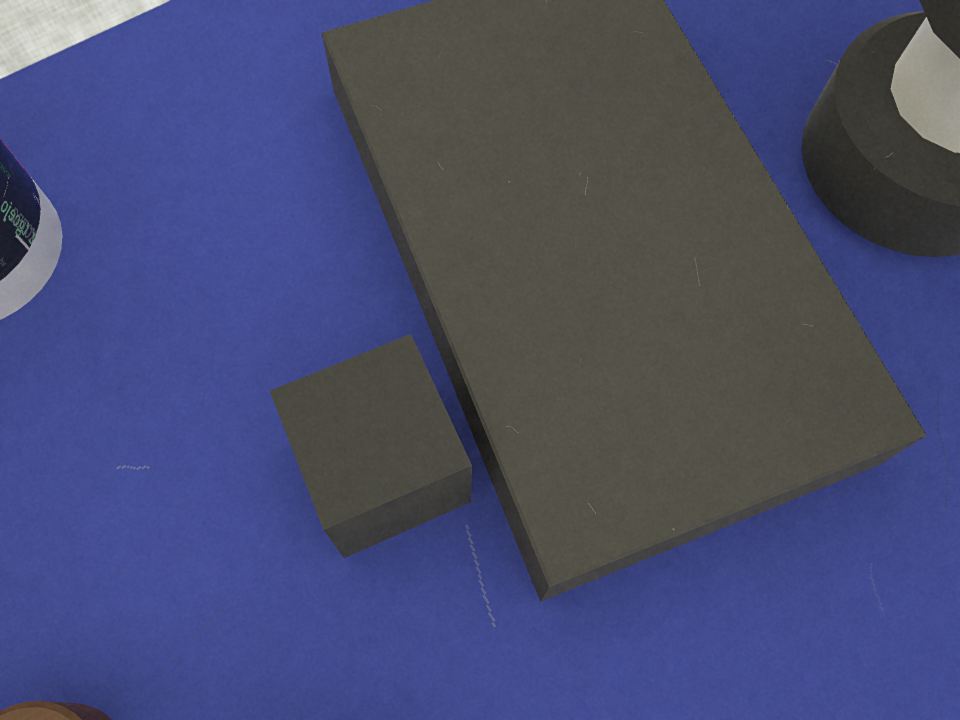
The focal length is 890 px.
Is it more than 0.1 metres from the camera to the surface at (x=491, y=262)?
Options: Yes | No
Yes
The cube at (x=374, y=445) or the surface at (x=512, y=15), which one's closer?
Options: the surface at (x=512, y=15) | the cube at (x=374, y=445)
the cube at (x=374, y=445)
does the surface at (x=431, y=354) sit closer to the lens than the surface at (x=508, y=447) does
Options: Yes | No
No
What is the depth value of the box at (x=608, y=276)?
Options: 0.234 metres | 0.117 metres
0.234 metres
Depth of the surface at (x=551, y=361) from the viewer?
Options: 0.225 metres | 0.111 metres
0.225 metres
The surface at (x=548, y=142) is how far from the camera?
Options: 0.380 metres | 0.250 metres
0.250 metres
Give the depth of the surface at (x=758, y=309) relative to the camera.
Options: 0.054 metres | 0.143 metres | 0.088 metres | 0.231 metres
0.231 metres
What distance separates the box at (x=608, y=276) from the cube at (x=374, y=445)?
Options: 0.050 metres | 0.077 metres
0.077 metres
